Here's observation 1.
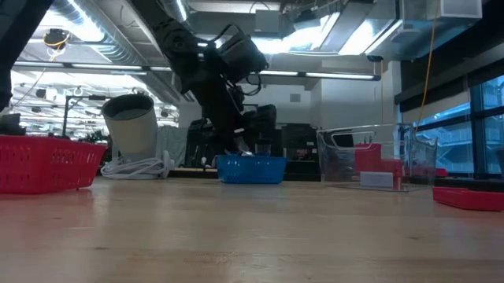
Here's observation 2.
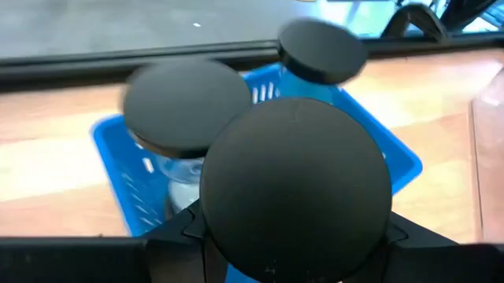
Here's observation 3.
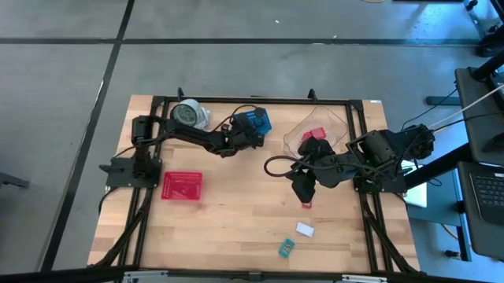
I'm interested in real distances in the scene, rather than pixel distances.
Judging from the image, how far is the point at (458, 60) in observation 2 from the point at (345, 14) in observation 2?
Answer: 227.5 cm
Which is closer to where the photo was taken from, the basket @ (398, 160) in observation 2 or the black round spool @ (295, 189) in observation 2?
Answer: the black round spool
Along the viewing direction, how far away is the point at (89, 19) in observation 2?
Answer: 165.6 cm
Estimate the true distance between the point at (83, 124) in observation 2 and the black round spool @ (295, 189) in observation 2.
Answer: 19.4 cm
